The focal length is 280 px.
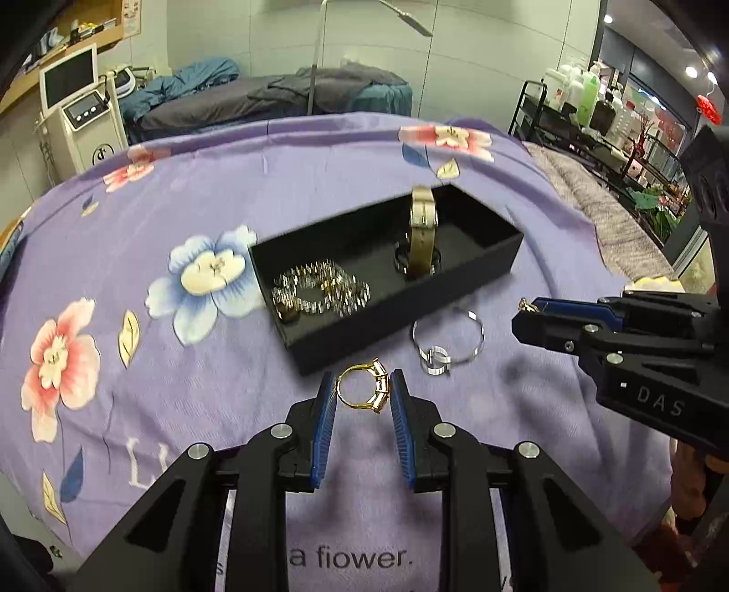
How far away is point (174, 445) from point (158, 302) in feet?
0.439

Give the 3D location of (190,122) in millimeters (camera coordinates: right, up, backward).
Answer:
(-765, 816, -848)

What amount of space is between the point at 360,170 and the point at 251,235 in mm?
168

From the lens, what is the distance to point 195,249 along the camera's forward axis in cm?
24.4

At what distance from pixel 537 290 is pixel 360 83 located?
85.7 centimetres

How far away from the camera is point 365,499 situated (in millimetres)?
123

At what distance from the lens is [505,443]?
0.137 m

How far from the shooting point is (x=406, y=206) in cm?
23.2

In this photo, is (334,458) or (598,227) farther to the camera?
(598,227)

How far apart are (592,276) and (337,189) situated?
11.93 inches

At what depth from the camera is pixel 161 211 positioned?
28.7 cm

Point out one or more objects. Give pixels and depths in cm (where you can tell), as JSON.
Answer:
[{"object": "screen", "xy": [70, 78]}, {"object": "open black box", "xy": [387, 328], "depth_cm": 17.8}, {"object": "sparkly chain", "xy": [319, 292]}, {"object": "beige-strapped watch", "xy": [424, 237], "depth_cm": 18.6}, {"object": "bottle rack", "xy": [592, 100]}, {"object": "silver bangle", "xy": [435, 360]}]

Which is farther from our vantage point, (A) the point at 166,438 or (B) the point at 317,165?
(B) the point at 317,165

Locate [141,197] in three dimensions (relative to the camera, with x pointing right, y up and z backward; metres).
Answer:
(-0.348, 0.172, -0.310)

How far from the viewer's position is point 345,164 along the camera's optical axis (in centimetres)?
34.3

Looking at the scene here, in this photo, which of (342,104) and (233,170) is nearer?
(233,170)

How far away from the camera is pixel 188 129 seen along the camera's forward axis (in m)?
0.874

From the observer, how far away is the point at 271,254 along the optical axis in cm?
20.0
